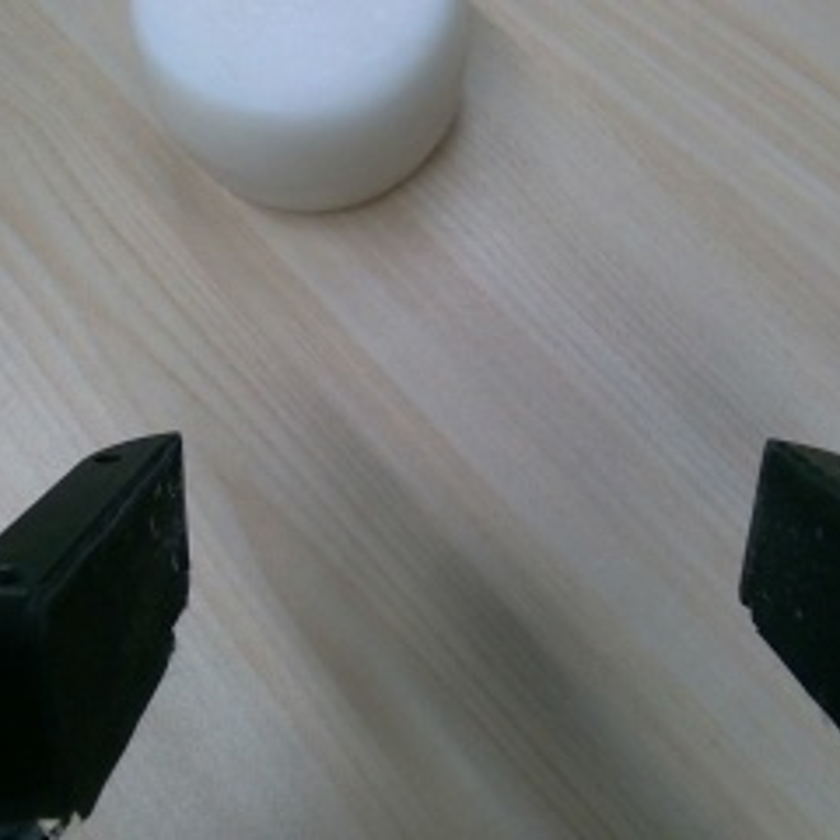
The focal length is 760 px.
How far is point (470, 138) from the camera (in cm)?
17.0
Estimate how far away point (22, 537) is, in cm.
7.1
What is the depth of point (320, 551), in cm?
15.1
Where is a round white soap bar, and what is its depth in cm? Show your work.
Location: (306, 89)
Edges: (155, 105), (456, 105)
Size in the image = 456 - 155 = 301 px
True size ≈ 5.8 cm
Depth = focal length * true size / size in the image = 760 * 5.8 / 301 = 14.6 cm
